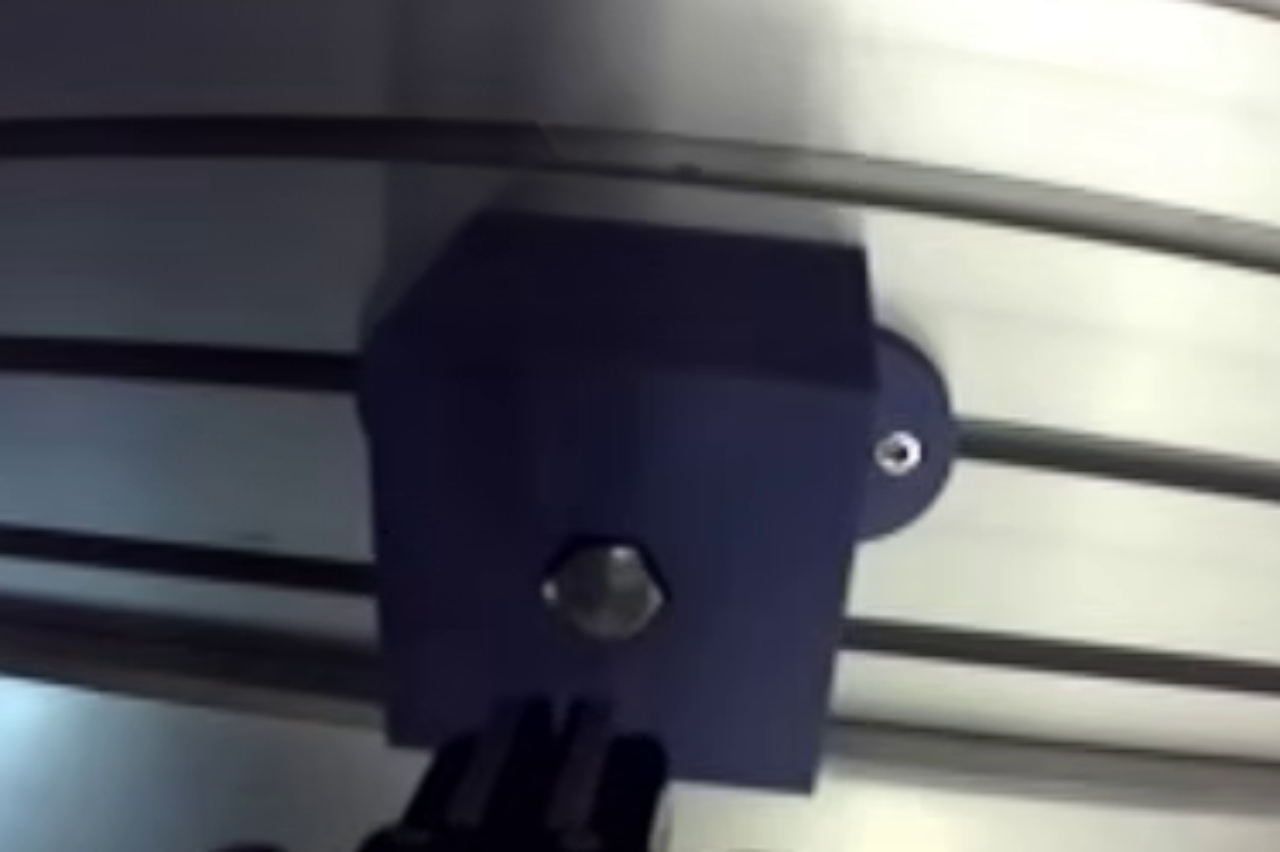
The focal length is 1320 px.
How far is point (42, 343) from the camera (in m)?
0.254
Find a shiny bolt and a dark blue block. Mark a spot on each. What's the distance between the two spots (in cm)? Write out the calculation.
Shiny bolt: pixel (600, 590), depth ~ 19.8 cm
Dark blue block: pixel (614, 391), depth ~ 18.2 cm
Difference across the image ~ 2.8 cm
Depth difference = 19.8 - 18.2 = 1.6 cm
Distance = sqrt(difference across the image**2 + depth difference**2) = sqrt(2.8**2 + 1.6**2) = 3.2 cm
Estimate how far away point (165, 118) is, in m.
0.230
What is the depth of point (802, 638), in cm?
20.3
